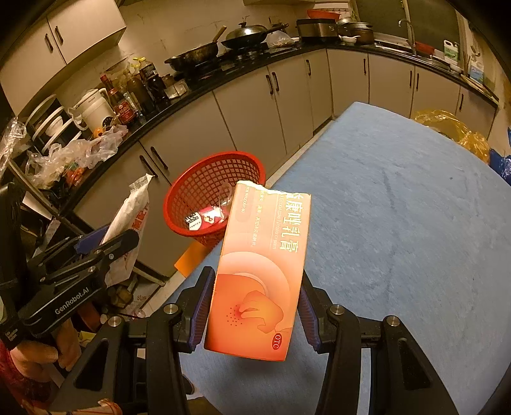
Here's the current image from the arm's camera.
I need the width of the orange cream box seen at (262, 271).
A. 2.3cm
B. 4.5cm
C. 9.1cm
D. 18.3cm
B
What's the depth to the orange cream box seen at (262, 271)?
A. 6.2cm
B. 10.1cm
B
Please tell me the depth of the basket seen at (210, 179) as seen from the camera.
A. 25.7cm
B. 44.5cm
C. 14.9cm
B
